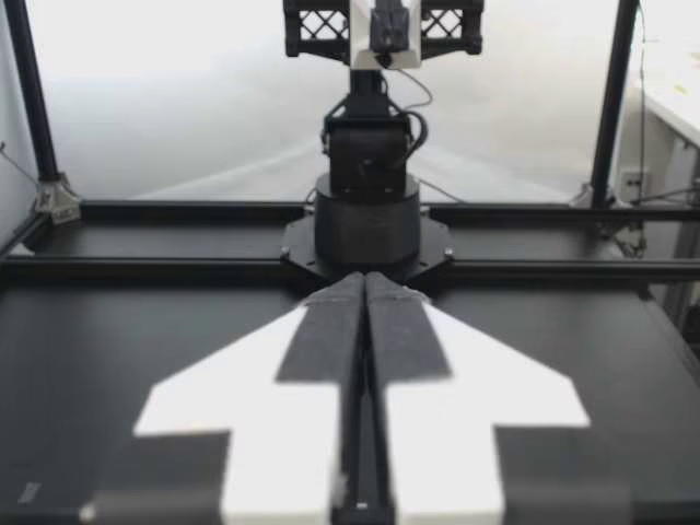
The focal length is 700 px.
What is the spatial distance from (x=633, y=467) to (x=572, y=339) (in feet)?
0.546

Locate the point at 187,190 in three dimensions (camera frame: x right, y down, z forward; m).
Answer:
(-0.273, -0.101, 1.036)

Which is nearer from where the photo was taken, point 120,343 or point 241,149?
point 120,343

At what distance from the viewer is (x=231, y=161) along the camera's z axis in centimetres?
102.6

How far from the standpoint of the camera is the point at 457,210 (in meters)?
0.912

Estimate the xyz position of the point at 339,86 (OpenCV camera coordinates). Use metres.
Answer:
(-0.046, -0.243, 0.987)

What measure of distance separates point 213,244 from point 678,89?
1.076 m

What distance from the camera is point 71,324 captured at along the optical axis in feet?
2.238

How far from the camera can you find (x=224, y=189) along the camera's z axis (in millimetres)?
1036

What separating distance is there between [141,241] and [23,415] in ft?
1.036

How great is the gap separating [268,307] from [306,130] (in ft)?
1.275

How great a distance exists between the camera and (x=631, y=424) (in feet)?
1.829

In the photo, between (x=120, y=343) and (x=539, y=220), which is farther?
(x=539, y=220)

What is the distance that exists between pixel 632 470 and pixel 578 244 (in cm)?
38.2

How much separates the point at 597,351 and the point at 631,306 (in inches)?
3.88

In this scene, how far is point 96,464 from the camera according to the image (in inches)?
20.11

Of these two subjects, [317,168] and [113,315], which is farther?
[317,168]

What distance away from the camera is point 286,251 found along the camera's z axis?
0.760 meters

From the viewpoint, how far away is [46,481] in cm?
49.7

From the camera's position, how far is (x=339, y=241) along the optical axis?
0.719 metres

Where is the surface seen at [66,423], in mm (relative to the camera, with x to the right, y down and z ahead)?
(-243, 131, 553)
